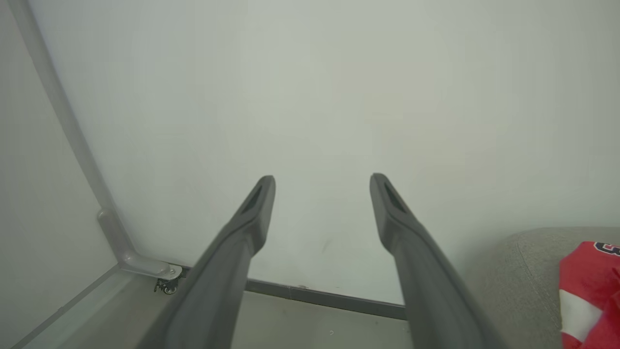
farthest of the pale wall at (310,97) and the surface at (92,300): The surface at (92,300)
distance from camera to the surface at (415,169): 37.6 centimetres
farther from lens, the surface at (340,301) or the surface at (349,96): The surface at (340,301)
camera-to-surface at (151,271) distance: 63.3 centimetres
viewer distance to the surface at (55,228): 52.2 centimetres
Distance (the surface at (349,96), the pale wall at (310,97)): 6.1 centimetres
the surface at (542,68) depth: 27.6 centimetres
